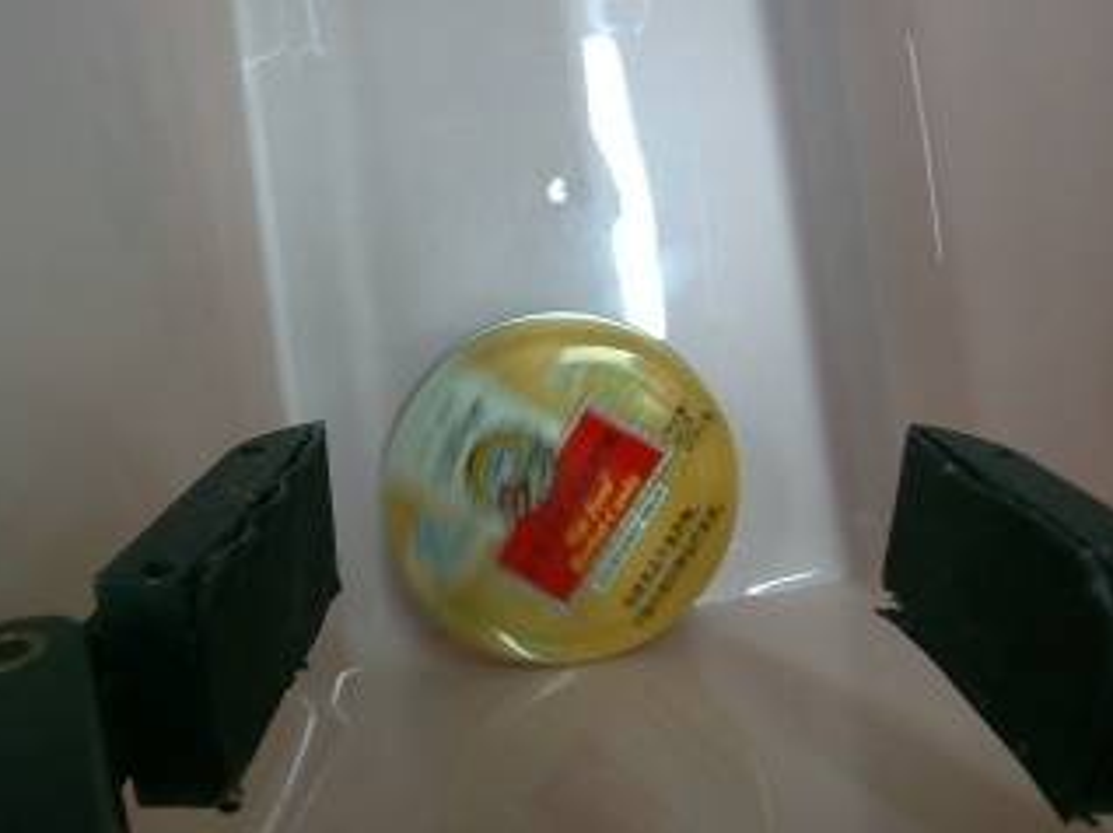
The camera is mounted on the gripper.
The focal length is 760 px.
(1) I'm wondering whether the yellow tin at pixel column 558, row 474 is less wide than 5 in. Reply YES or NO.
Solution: YES
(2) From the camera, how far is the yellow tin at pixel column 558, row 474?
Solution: Around 0.171 m.
